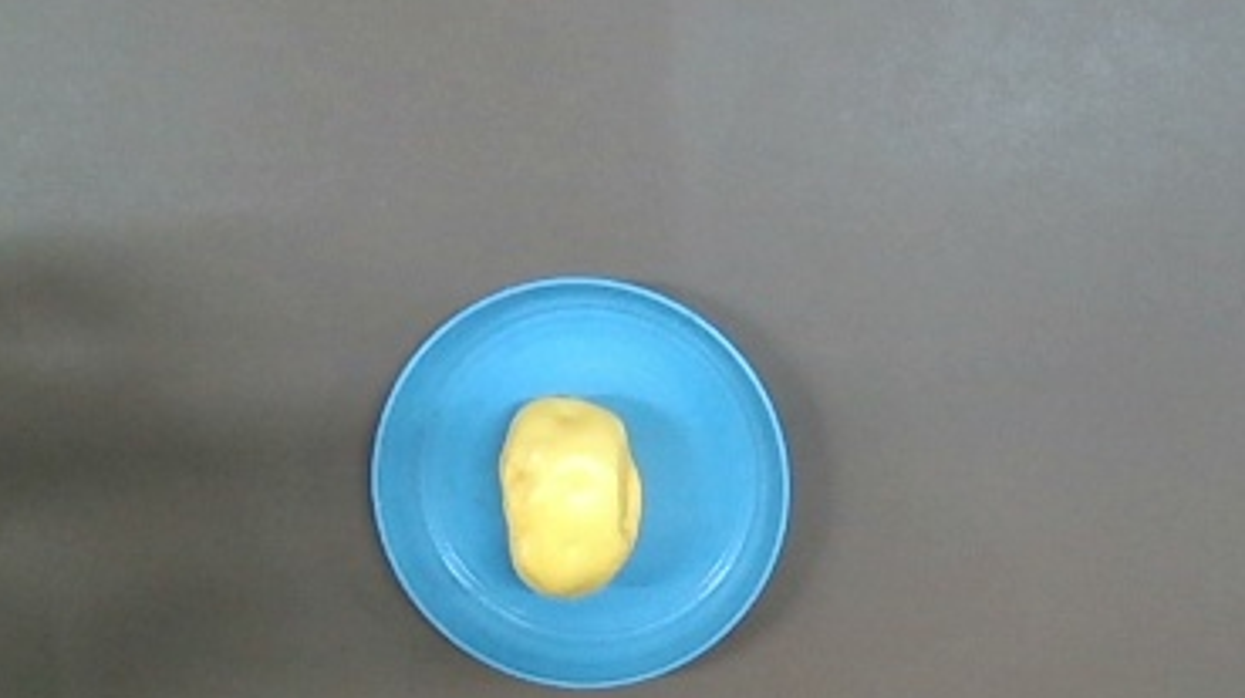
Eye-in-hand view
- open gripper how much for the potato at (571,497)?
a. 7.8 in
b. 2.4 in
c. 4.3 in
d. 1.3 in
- b
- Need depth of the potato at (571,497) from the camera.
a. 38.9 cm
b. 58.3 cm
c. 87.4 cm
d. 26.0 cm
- b
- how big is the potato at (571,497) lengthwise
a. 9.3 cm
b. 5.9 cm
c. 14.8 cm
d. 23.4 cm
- a
